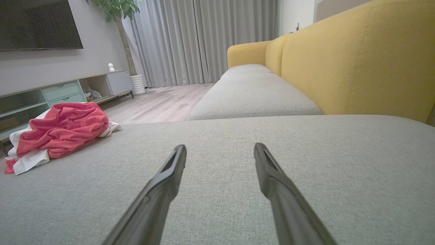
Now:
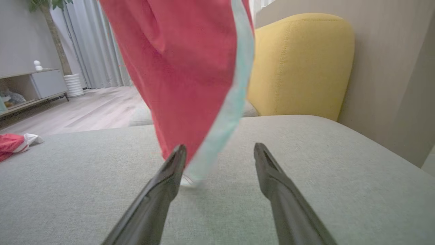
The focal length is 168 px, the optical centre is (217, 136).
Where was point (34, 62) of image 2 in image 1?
[109, 64]
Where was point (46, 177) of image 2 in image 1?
[130, 159]
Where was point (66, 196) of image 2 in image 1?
[148, 176]
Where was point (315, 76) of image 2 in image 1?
[401, 70]
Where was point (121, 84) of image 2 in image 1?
[176, 84]
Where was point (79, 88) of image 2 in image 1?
[142, 87]
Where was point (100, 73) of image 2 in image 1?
[159, 74]
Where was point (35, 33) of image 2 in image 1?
[109, 39]
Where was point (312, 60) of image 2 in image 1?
[398, 50]
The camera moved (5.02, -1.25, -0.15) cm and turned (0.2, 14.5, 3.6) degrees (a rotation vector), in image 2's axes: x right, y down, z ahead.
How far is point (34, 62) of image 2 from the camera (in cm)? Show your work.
Same point in image 1: (109, 64)
Lens distortion: too large to triangulate
Estimated depth ≈ 222.3 cm
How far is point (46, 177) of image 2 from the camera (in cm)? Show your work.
Same point in image 1: (130, 159)
Lens distortion: too large to triangulate
Estimated depth ≈ 28.4 cm
